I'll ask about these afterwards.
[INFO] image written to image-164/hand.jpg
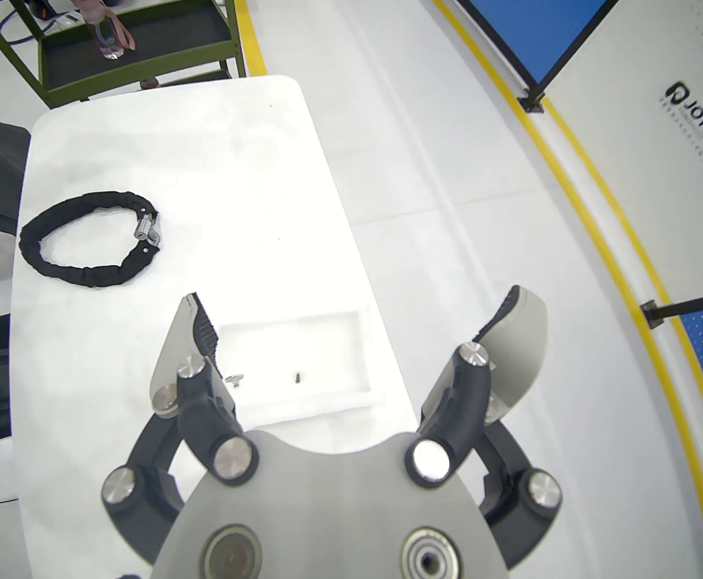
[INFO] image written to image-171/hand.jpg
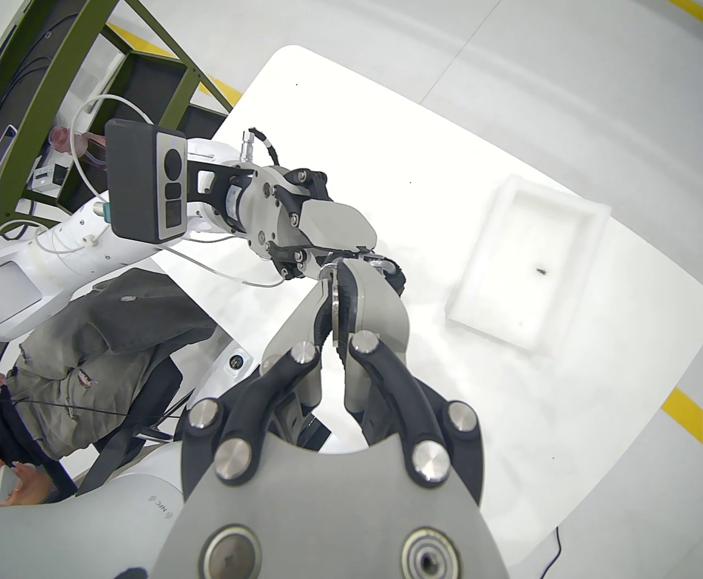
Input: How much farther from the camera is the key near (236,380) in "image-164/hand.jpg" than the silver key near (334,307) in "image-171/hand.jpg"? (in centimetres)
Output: 28.0 cm
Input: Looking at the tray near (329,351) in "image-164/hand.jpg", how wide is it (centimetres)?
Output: 19.0 cm
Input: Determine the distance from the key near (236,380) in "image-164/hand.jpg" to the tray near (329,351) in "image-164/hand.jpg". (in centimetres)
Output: 14.4 cm
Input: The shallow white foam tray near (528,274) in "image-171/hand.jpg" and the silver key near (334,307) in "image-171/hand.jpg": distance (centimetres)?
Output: 44.4 cm
